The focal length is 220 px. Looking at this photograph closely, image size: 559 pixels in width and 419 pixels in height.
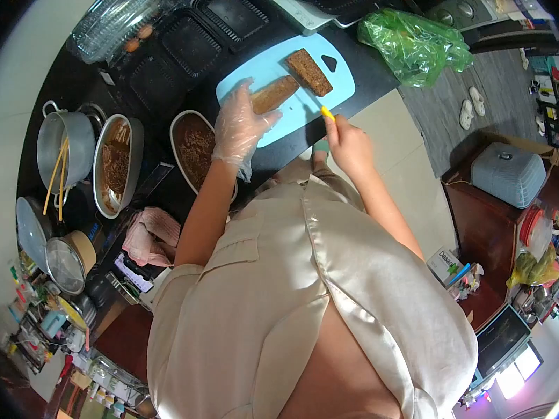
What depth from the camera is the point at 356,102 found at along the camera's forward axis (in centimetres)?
42.0

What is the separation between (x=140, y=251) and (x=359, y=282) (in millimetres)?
522

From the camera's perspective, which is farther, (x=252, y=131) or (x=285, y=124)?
(x=285, y=124)

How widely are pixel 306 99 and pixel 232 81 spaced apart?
0.166m

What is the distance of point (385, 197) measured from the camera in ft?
1.160

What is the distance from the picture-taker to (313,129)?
451 mm

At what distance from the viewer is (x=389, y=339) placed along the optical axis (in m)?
0.146

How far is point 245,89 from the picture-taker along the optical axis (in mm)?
345

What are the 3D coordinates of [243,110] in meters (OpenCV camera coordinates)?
(-0.063, -0.171, 0.341)

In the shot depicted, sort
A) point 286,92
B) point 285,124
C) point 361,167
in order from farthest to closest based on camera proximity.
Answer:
1. point 285,124
2. point 286,92
3. point 361,167

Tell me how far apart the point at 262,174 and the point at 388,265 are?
35.6cm

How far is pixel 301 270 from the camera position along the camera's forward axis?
0.204 metres

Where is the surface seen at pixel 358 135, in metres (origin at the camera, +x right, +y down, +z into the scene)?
(0.137, -0.130, 0.342)

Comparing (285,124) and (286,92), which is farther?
(285,124)

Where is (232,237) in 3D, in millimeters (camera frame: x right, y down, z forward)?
(-52, 31, 232)

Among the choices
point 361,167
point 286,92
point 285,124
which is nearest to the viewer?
point 361,167

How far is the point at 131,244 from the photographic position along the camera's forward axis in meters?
0.469

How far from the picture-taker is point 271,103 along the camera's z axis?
38.3cm

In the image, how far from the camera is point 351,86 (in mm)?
404

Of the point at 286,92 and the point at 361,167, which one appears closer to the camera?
the point at 361,167

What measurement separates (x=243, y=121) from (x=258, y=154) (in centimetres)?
13.2

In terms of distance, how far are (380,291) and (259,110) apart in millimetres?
361

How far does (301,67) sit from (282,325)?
42.4 cm
